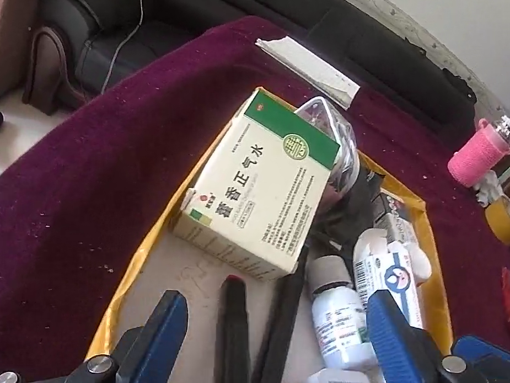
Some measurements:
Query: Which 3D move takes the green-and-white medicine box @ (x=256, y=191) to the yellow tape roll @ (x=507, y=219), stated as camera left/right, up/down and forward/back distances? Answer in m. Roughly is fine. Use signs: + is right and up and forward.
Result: 0.50, -0.03, 0.40
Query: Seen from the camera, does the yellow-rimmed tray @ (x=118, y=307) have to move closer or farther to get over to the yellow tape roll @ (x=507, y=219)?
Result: farther
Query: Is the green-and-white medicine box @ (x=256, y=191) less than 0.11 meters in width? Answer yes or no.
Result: Yes
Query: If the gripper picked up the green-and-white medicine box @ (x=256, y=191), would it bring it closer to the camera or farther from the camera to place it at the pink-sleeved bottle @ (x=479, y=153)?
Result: farther
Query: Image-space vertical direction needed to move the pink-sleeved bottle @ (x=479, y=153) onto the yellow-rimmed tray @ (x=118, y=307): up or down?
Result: down
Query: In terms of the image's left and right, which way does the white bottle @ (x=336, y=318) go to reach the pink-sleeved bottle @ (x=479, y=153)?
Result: right
